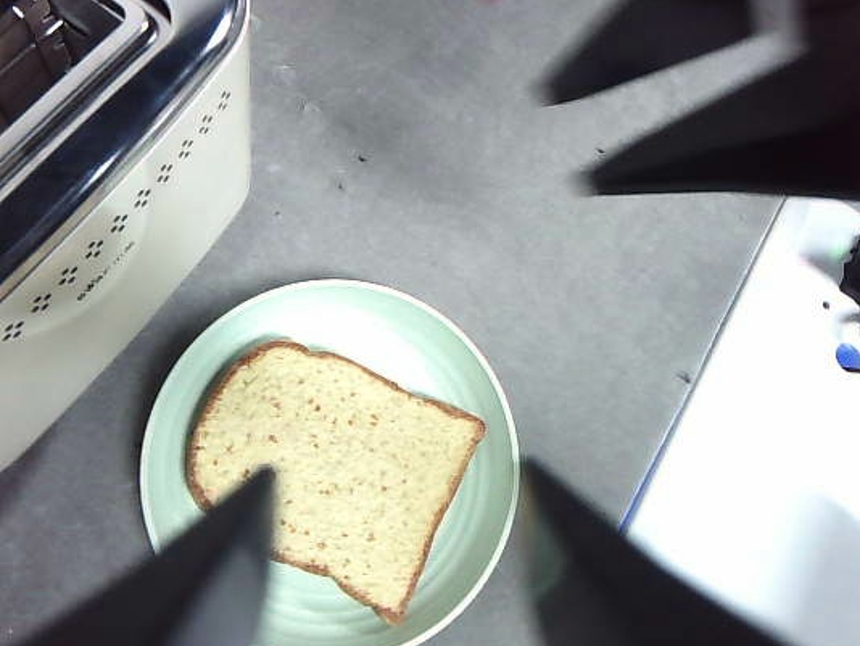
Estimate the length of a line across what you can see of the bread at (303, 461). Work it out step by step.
Actual size ≈ 13.8 cm
Edges: (199, 415), (439, 522)
Size in pixels = √((439 − 199)² + (522 − 415)²) = 263 px
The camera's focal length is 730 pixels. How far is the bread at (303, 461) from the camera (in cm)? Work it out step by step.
Distance = focal length × actual size ÷ size in pixels = 730 × 13.8 ÷ 263 = 38.3 cm
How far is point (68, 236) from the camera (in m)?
0.25
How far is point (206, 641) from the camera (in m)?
0.09
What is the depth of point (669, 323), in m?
0.48
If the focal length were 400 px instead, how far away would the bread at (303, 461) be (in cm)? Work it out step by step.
Distance = focal length × actual size ÷ size in pixels = 400 × 13.8 ÷ 263 = 21.0 cm
